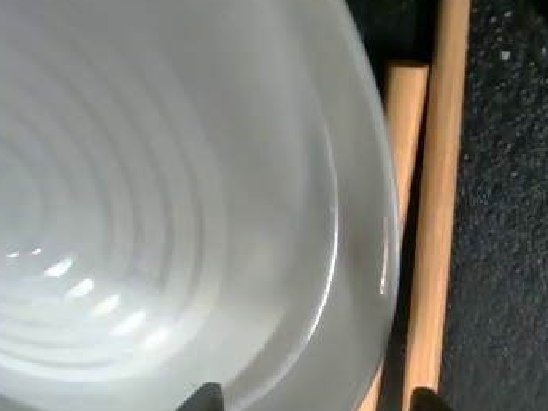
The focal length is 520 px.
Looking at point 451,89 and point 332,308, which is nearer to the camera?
point 451,89

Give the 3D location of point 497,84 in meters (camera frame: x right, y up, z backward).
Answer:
(0.039, 0.021, -0.087)

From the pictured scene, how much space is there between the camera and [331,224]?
103mm

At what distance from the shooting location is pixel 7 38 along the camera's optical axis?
10.5 cm

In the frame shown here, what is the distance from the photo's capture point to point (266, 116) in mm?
98

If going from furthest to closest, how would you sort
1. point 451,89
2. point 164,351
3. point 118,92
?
point 164,351 > point 118,92 > point 451,89

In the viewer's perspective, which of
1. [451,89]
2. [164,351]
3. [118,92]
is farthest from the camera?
[164,351]

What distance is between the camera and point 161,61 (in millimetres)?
98

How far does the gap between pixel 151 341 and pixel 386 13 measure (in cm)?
9.5

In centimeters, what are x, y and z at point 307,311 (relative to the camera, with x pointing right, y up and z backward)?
(0.8, -2.4, -11.4)

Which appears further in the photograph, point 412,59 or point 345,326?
point 345,326

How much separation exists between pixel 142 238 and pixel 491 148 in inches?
3.02

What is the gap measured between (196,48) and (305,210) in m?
0.037

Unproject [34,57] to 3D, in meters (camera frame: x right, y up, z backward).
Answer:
(-0.047, 0.029, -0.106)

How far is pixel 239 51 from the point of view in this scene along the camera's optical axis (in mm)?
93

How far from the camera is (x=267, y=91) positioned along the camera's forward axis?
0.313 feet

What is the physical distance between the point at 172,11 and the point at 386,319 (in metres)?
0.069

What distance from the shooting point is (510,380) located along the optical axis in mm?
113

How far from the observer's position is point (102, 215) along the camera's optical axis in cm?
11.9

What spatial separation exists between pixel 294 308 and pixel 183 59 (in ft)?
0.189

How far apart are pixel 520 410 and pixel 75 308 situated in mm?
112

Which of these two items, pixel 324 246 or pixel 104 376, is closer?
pixel 324 246

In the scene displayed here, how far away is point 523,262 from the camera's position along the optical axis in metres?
0.101
